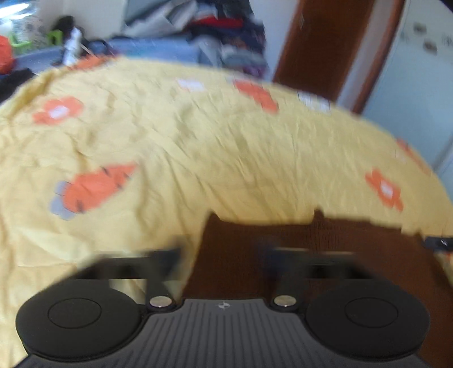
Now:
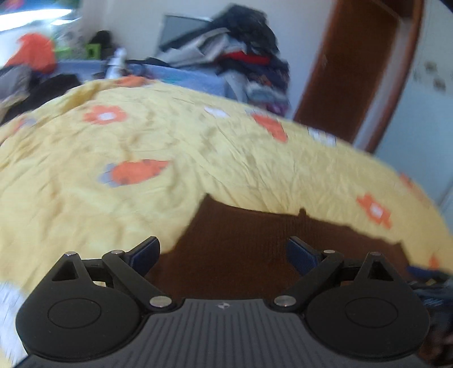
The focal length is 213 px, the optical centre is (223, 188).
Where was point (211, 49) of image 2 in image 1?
[180, 17]
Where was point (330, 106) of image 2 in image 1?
[310, 65]
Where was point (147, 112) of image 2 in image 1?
[107, 97]
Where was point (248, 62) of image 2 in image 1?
[220, 26]
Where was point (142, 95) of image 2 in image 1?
[102, 77]
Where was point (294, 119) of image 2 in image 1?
[273, 81]
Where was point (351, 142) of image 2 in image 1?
[334, 101]
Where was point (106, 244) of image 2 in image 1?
hidden
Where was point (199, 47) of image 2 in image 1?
[166, 16]
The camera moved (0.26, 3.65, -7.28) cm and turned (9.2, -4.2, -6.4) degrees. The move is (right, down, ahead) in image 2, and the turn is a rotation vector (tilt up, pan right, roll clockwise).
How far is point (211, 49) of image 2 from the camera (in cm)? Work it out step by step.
Same point in image 1: (180, 17)
Lens distortion: too large to triangulate
Depth ≈ 145.0 cm
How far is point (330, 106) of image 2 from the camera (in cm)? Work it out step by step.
Same point in image 1: (310, 65)
Lens distortion: too large to triangulate
Depth ≈ 216.8 cm
